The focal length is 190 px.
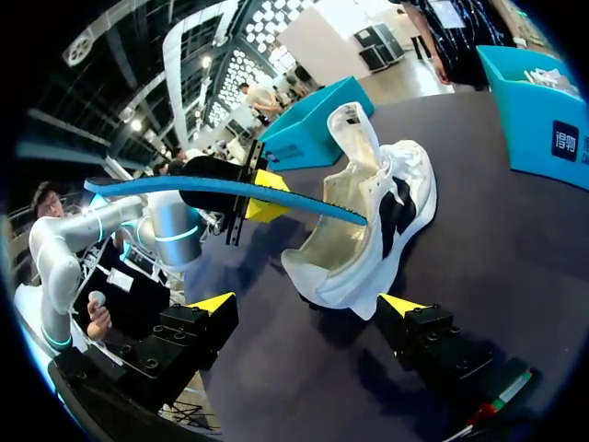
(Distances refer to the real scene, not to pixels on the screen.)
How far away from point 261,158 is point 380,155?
146 millimetres

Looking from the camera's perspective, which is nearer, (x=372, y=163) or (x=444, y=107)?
(x=372, y=163)

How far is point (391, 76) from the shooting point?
9.973ft

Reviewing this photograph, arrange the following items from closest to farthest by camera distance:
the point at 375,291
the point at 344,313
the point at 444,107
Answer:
the point at 375,291 → the point at 344,313 → the point at 444,107

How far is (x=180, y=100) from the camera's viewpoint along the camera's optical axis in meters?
4.626

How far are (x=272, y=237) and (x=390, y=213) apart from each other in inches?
12.53

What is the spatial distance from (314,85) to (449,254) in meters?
6.712

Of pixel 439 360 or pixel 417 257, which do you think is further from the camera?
pixel 417 257

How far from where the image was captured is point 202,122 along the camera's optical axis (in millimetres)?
5698

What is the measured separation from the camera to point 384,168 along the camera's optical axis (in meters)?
0.203

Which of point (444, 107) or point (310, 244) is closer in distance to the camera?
point (310, 244)

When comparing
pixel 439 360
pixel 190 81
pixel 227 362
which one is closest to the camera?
pixel 439 360

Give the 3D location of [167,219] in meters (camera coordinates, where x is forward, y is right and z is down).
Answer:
(0.300, -0.269, -0.013)

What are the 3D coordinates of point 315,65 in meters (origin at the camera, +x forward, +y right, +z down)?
(4.467, 0.235, -4.959)

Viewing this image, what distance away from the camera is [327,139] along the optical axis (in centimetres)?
45.2

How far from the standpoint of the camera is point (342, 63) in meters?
4.036

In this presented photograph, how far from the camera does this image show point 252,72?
4.756 metres

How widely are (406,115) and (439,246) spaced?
393 millimetres

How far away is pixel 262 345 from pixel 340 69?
6298 mm

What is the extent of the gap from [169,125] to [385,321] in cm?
803.6

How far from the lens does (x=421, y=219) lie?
0.220 metres

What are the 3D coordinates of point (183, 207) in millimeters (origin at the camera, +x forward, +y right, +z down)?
(316, -238, -36)

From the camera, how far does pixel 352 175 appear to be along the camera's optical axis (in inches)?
9.15
